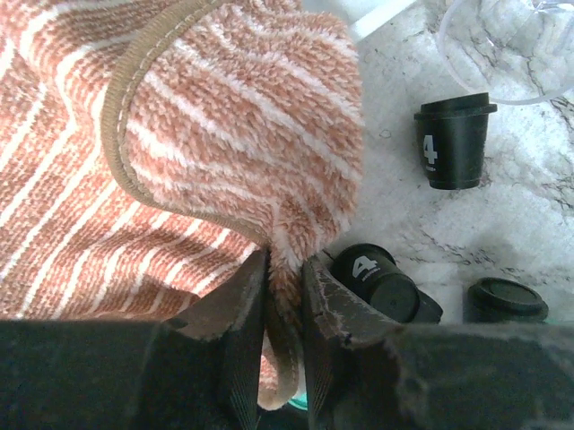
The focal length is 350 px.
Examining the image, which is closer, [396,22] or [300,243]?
[300,243]

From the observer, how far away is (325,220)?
5.29 inches

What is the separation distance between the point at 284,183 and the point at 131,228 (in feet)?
0.249

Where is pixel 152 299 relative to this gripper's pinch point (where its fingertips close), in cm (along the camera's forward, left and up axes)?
(0.8, 5.6, -1.9)

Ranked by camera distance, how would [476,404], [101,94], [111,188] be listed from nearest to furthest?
[476,404] → [101,94] → [111,188]

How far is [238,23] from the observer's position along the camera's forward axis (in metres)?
0.132

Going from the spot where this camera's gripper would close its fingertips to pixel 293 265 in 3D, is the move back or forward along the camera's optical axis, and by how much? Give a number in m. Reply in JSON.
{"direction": "back", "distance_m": 0.025}

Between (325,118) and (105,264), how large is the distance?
11.4 centimetres

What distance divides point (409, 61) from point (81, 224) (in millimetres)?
180

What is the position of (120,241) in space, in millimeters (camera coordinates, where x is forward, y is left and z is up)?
(157, 75, -11)

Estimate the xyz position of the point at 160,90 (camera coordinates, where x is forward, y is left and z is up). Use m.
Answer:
(0.122, 0.045, 0.044)

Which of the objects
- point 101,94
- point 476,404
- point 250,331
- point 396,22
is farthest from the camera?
point 396,22

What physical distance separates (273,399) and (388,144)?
133 millimetres

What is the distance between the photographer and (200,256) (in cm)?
15.2

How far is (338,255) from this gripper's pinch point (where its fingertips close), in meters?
0.044

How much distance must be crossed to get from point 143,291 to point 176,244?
0.085ft

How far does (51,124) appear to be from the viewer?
14.6cm

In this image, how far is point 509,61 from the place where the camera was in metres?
0.193

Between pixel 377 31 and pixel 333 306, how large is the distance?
0.507 feet

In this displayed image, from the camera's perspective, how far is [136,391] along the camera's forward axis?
0.098 feet

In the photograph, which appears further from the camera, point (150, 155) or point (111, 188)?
point (111, 188)

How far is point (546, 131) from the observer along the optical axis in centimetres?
20.0

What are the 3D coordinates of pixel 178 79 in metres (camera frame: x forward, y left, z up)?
(0.123, 0.039, 0.048)

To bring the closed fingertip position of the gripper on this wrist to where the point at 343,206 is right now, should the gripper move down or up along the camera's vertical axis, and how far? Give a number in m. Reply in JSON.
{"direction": "up", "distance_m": 0.022}

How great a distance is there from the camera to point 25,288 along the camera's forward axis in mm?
156

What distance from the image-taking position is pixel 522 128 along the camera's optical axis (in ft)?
0.647
